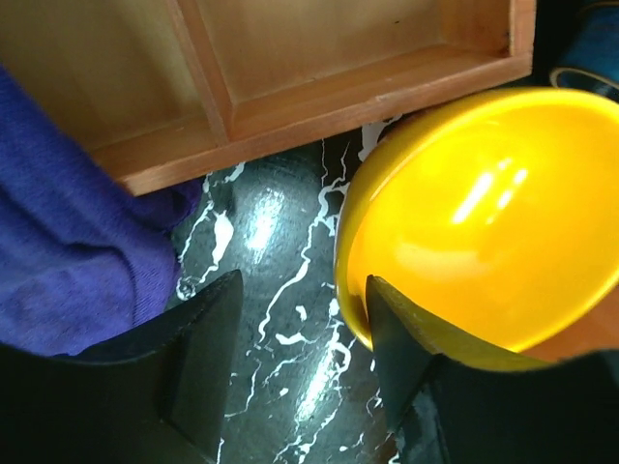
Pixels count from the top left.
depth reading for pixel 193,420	89 mm
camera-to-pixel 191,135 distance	121 mm
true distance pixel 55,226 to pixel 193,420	62 mm
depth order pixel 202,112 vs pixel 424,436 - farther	pixel 202,112
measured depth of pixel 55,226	98 mm
